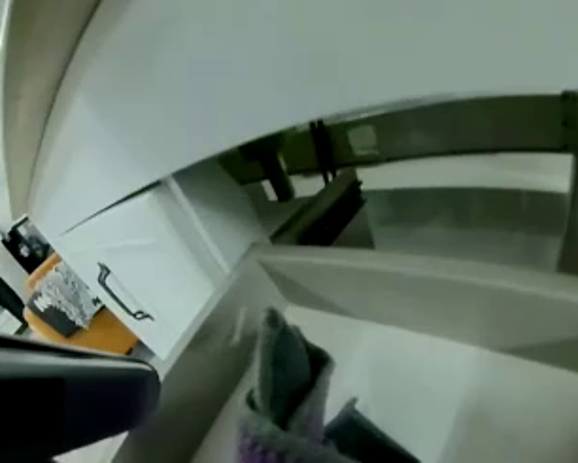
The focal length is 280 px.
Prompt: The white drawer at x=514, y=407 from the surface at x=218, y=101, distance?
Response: 0.193 meters

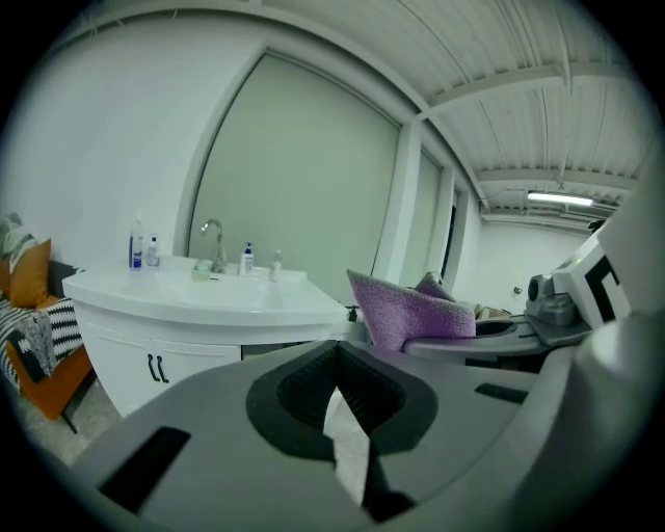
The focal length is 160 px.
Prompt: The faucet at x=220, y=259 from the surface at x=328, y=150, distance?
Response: 1.113 meters

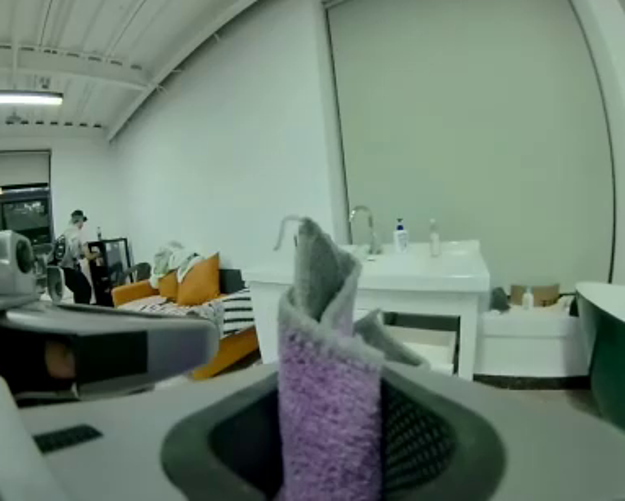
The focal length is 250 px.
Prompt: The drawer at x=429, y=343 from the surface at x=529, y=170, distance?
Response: 1.032 meters

